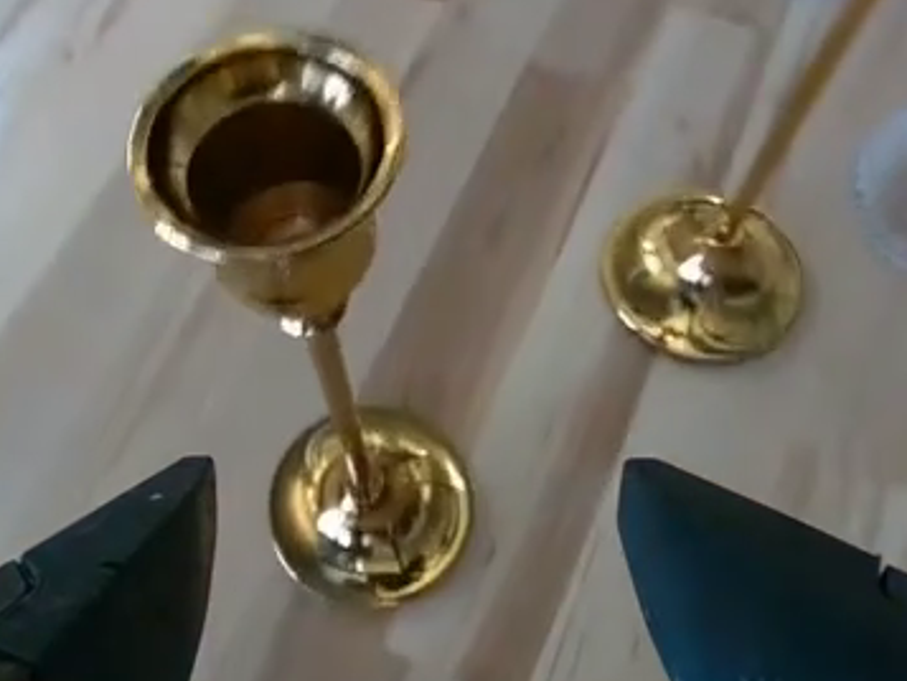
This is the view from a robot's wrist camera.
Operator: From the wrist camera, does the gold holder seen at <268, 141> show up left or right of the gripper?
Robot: Going by the photo, left.
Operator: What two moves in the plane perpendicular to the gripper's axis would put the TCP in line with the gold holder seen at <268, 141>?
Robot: You'd move 0.8 inches to the left and 1.8 inches up.
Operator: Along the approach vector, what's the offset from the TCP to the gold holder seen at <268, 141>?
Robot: About 0.5 inches, forward only.
